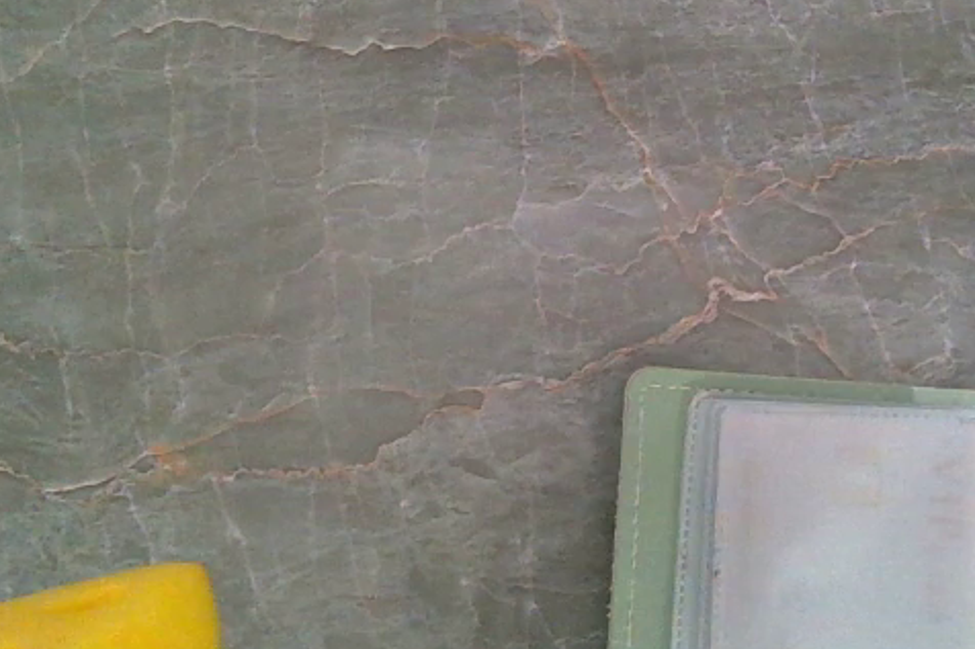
What is the separation between the fingertips and the card holder at (853, 570)? Give it in centimetres. 8.0 cm
